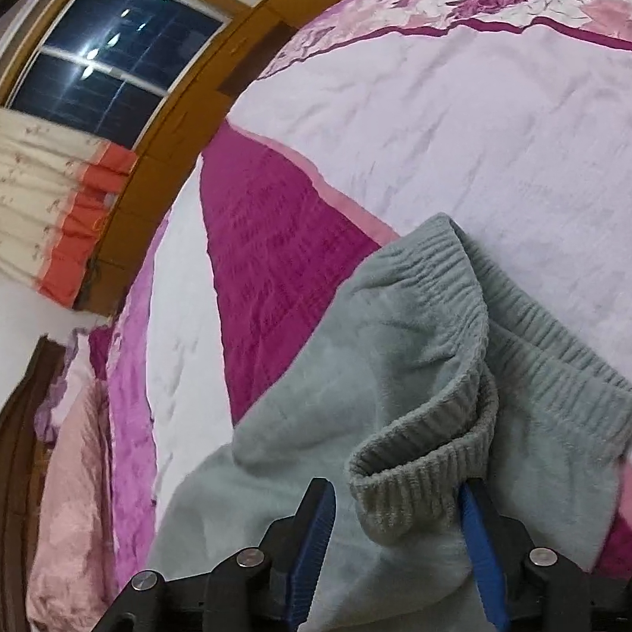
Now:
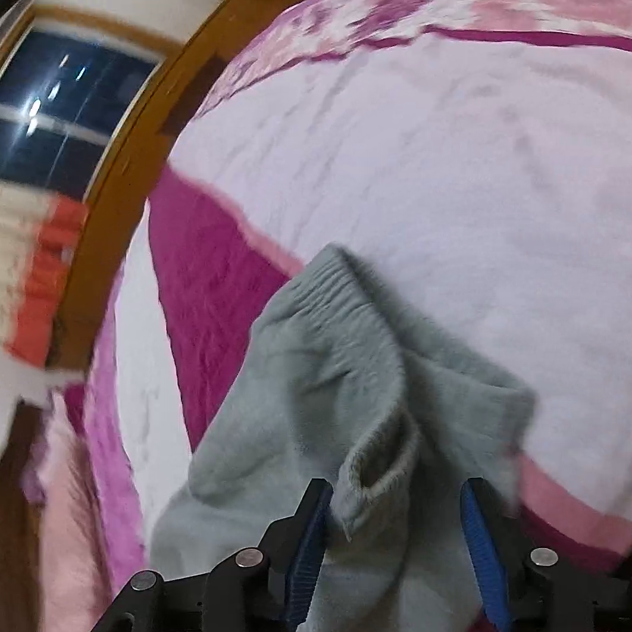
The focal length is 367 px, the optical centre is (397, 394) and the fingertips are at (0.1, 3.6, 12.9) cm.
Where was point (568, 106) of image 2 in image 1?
out of view
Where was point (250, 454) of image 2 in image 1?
[316, 427]
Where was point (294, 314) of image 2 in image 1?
[394, 283]
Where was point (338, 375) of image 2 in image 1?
[440, 359]
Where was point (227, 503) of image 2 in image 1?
[275, 474]
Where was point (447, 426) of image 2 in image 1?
[554, 422]
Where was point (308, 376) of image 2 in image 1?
[408, 353]
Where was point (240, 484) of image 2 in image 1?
[296, 457]
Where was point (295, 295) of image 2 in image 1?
[396, 262]
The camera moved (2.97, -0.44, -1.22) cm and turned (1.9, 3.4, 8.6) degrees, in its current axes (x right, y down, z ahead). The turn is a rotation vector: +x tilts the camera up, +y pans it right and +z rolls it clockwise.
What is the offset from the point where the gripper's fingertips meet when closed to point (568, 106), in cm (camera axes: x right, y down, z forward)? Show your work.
In image 1: out of view, so can't triangulate
Depth: about 11.2 cm
Right of the camera: about 7.6 cm
Down from the camera: about -12.9 cm
From the fingertips = (right, down, depth) - fingertips = (7.6, -12.9, 11.2) - (0.1, 3.6, 12.9) = (7.5, -16.5, -1.7) cm
Is that point where the fingertips would close? no
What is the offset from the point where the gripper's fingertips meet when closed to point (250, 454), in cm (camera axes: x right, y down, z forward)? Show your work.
In image 1: (316, 427)
Lens distortion: too large to triangulate
Depth: about 17.3 cm
Right of the camera: about -7.4 cm
Down from the camera: about 3.0 cm
From the fingertips = (right, down, depth) - fingertips = (-7.4, 3.0, 17.3) - (0.1, 3.6, 12.9) = (-7.5, -0.6, 4.4) cm
Is that point where the fingertips would close? no
